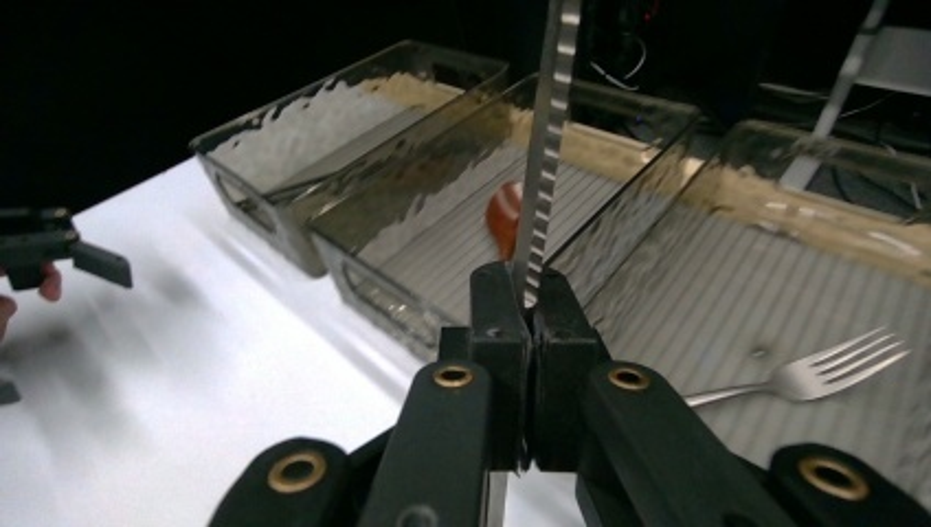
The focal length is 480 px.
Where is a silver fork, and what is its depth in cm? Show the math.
Position in the image: (826, 372)
Opposite edges: (792, 363), (806, 400)
Size in pixels = sqrt((806 - 792)^2 + (400 - 363)^2) = 40 px
Physical size: about 2.2 cm
Distance from the camera = focal length * physical size / size in pixels = 480 * 2.2 / 40 = 26.4 cm
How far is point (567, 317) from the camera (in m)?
0.082
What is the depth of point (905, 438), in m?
0.243
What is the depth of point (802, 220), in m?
0.346
